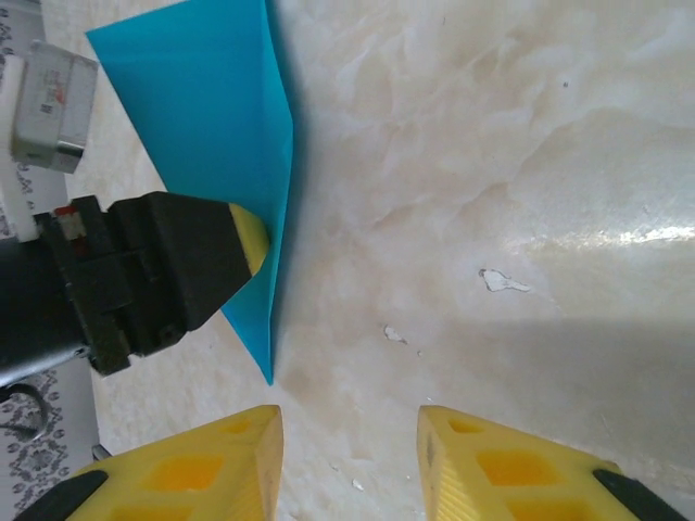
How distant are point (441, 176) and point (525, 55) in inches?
1.72

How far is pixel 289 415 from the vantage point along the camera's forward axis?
0.777 ft

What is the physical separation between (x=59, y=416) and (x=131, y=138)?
50.2 centimetres

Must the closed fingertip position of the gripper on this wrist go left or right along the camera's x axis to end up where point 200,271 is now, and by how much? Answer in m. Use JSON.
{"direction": "left", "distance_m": 0.062}

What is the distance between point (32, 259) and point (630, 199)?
0.193m

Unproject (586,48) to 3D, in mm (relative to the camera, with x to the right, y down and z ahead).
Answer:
(63, -57, 111)

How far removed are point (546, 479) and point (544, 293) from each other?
7.1 cm

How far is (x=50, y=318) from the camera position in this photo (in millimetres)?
152

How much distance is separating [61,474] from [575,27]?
827 mm

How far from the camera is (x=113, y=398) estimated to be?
1.782ft

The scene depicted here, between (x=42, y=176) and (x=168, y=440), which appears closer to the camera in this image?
(x=168, y=440)

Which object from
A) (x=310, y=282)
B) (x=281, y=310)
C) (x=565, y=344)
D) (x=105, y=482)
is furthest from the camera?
(x=281, y=310)

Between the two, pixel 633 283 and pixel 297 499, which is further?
pixel 297 499

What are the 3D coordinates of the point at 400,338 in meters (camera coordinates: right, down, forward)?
(0.021, 0.029, 0.171)

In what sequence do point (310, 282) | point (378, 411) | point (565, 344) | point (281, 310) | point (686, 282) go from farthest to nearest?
point (281, 310) > point (310, 282) > point (378, 411) > point (565, 344) > point (686, 282)

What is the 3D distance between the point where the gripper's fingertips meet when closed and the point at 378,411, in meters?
0.096

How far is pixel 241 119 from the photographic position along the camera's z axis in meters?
0.222

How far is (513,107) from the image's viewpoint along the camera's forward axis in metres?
0.127

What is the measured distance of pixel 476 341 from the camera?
0.145m

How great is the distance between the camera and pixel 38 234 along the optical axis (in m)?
0.159

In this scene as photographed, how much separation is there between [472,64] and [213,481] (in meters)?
0.134

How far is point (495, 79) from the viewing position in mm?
130

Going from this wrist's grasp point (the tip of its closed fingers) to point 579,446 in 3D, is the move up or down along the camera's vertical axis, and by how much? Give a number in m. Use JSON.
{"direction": "down", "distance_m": 0.018}

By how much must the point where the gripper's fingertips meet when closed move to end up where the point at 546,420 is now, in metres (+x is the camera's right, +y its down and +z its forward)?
(0.060, 0.012, 0.036)

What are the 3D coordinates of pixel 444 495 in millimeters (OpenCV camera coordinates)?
(17, 39, 73)

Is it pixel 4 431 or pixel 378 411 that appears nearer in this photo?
pixel 378 411

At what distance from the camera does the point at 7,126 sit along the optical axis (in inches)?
6.27
